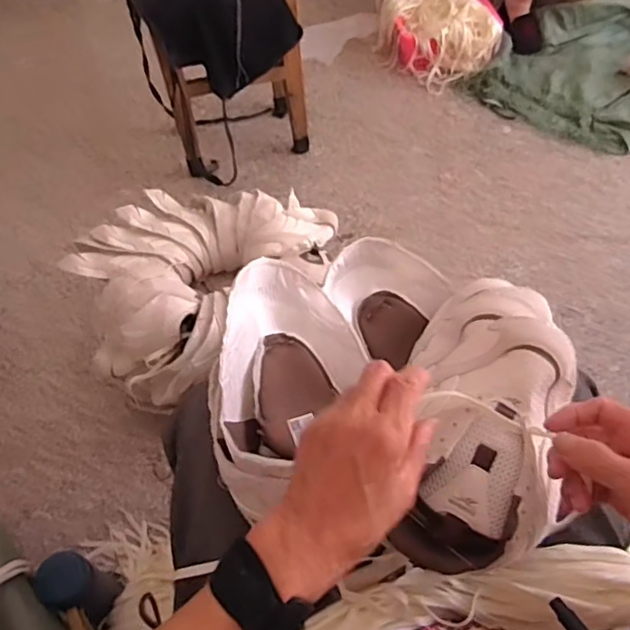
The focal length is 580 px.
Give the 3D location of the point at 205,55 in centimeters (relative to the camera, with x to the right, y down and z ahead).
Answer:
(-22.3, -53.2, 121.6)

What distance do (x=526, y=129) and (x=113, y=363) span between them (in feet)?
3.939

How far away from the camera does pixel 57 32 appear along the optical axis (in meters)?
1.892

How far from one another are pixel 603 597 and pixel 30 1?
2.305 meters

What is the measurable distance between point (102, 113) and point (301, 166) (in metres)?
0.609

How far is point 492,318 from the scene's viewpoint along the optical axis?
49.1 centimetres

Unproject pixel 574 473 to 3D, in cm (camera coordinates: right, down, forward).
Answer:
(18.3, 11.2, 39.7)

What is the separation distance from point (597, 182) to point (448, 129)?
40.3 cm

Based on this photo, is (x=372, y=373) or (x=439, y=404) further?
(x=439, y=404)

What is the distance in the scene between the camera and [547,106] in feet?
5.091

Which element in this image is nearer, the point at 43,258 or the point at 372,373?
the point at 372,373

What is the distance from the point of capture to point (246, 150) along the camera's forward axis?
4.901ft

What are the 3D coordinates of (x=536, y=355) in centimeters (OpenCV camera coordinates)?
(17.7, 3.2, 45.2)

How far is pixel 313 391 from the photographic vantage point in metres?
0.523

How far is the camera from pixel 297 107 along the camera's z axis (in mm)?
1382

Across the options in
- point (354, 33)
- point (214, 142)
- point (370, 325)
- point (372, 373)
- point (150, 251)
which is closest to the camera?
point (372, 373)

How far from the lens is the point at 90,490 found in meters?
1.005

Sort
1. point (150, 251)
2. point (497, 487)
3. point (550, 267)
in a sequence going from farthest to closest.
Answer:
point (550, 267) > point (150, 251) > point (497, 487)

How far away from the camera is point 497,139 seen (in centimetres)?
150.2

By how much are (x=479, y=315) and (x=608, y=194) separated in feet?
3.527

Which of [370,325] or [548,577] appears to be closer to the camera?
[548,577]

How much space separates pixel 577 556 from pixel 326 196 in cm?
106.2

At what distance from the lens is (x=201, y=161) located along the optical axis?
4.651ft
